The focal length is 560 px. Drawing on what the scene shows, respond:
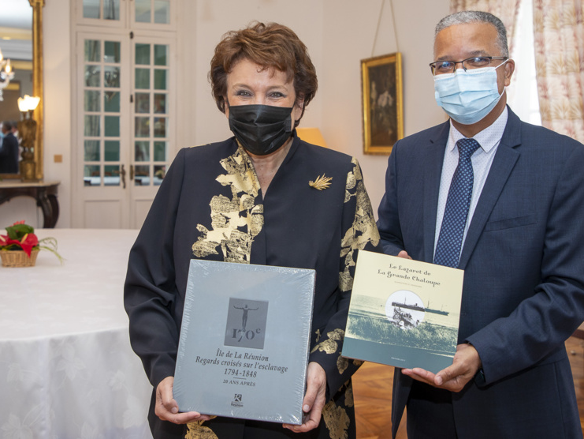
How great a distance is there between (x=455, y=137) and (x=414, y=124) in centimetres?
445

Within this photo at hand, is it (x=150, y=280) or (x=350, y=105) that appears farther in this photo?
(x=350, y=105)

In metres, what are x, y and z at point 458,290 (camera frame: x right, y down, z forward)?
(0.39, 0.17, 1.31)

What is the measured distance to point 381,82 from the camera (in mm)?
6447

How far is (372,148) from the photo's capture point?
22.1 feet

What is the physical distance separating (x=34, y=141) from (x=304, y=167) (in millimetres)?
6438

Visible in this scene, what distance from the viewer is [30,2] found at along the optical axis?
22.5 feet

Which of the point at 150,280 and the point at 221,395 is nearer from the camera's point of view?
the point at 221,395

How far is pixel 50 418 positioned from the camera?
203 centimetres

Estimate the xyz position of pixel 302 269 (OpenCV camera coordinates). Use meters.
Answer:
(0.02, 0.11, 1.20)

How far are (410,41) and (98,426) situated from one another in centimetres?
510

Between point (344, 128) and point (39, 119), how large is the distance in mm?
3887

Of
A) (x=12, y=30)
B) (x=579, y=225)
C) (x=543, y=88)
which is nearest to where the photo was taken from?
(x=579, y=225)

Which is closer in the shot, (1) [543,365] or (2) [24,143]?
(1) [543,365]

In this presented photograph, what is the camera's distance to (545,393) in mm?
1496

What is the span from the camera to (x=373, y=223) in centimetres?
144

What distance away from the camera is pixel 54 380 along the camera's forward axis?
2054mm

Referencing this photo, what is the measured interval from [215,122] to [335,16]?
7.20 ft

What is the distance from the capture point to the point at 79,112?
7.51m

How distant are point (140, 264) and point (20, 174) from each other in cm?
635

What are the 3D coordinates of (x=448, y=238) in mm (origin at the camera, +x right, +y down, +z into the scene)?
(436, 52, 1563)

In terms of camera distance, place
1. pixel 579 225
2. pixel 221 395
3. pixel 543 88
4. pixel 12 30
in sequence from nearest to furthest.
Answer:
pixel 221 395, pixel 579 225, pixel 543 88, pixel 12 30

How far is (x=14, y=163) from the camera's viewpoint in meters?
6.95
